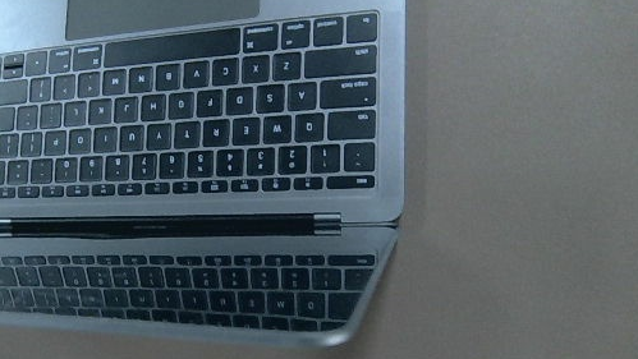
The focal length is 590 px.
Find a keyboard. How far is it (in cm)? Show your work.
Location: (248, 109)
Edge pixels: (173, 34), (177, 193)
Size in the image = √((177 − 173)² + (193 − 34)²) = 159 px
Physical size ≈ 10.1 cm
Distance from the camera = focal length × physical size ÷ size in the image = 590 × 10.1 ÷ 159 = 37.5 cm
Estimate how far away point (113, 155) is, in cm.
37.7
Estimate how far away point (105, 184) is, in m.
0.38
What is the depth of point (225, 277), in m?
0.23
